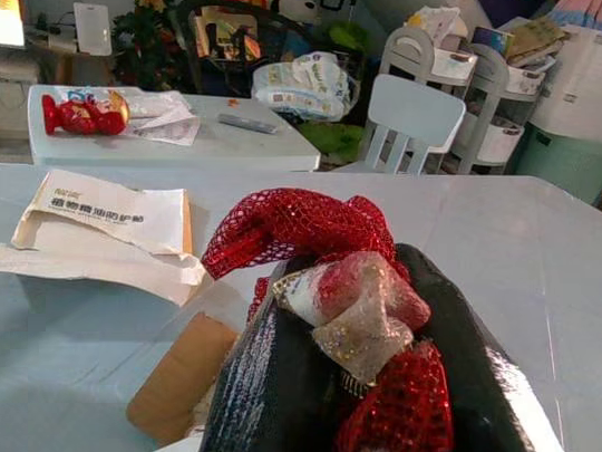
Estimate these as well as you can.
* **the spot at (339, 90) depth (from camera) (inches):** 70.7
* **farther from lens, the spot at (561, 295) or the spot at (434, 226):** spot at (434, 226)
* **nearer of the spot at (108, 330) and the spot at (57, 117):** spot at (108, 330)
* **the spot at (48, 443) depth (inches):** 7.1
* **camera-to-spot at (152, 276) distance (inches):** 10.3
